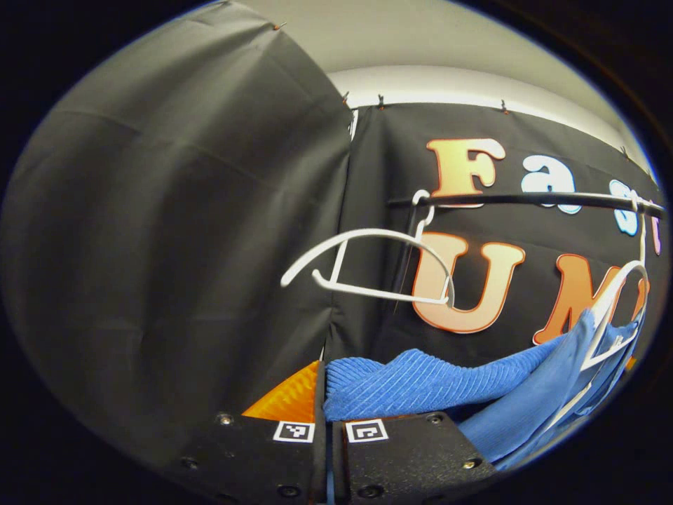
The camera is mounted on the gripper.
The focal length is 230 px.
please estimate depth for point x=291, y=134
533 mm
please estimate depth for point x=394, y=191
745 mm
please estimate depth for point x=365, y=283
737 mm
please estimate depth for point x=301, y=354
628 mm
